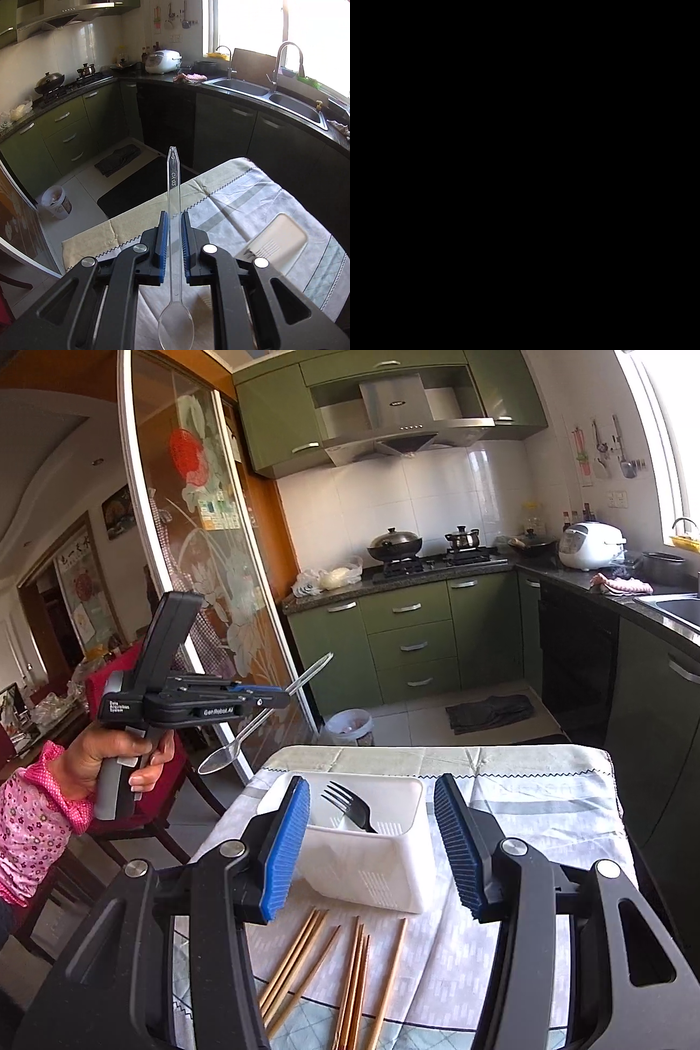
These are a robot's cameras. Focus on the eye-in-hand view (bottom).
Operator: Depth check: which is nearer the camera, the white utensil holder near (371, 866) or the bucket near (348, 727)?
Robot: the white utensil holder
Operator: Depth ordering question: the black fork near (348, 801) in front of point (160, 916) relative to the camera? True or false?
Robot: false
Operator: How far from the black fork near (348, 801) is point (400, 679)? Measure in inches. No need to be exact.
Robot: about 64 in
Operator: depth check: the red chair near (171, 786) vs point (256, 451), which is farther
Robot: point (256, 451)
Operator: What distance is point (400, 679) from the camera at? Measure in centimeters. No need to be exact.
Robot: about 188 cm
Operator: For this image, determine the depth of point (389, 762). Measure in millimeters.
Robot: about 532 mm
